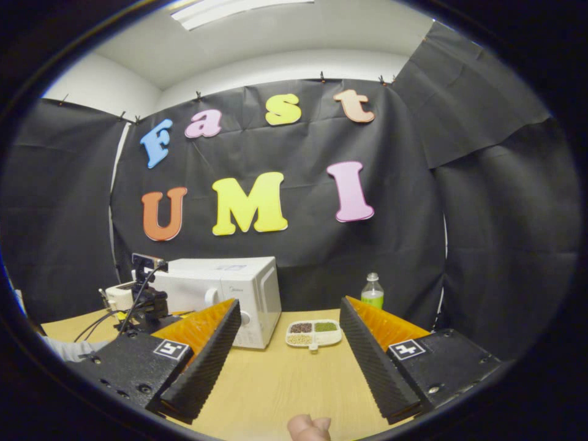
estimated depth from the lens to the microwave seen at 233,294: 42.8 cm.
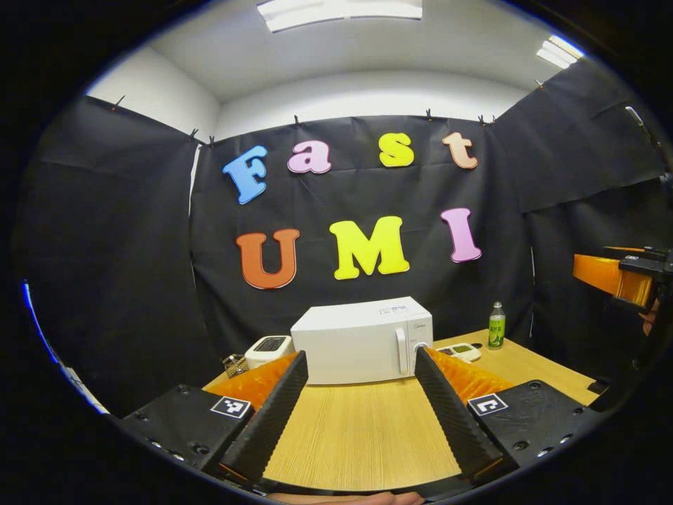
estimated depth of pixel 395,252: 95.1 cm.
